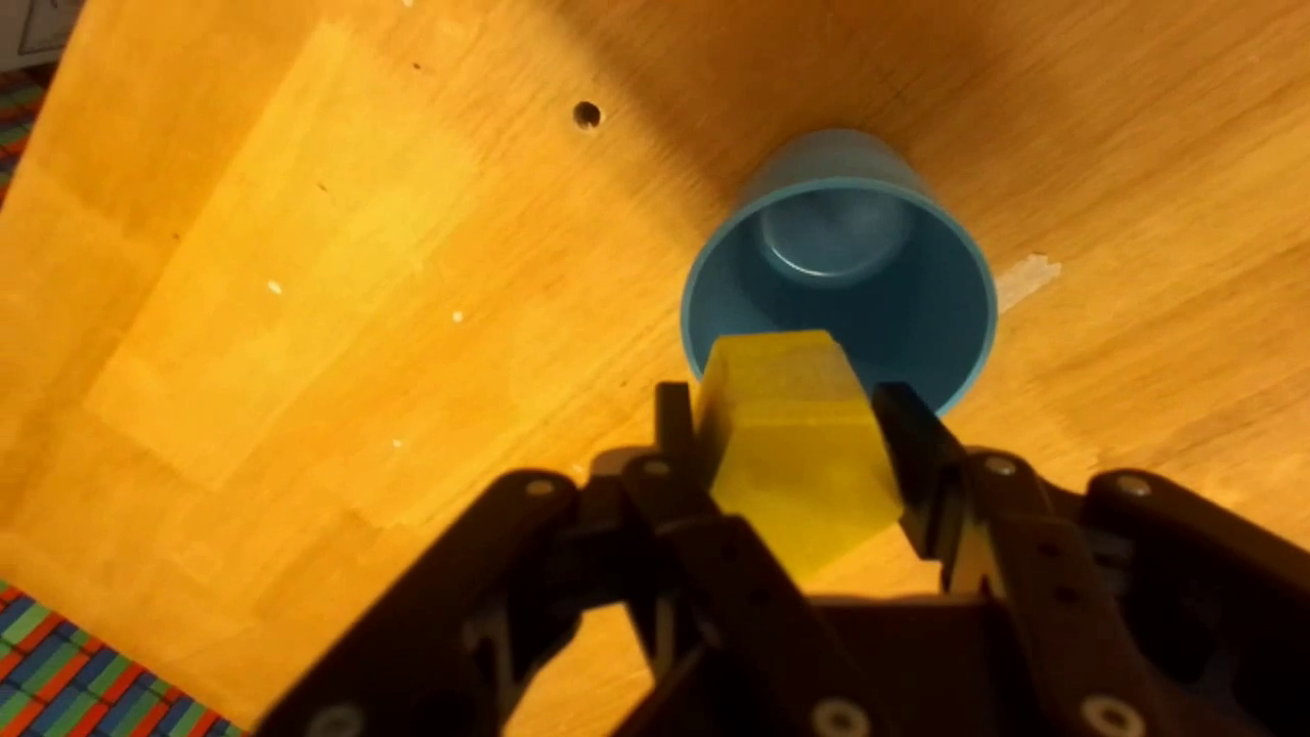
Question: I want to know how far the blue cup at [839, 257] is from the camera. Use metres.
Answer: about 0.25 metres

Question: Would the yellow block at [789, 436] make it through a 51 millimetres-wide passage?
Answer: yes

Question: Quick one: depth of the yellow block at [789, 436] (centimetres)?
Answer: about 13 centimetres

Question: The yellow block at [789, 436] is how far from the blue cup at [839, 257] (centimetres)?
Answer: about 13 centimetres

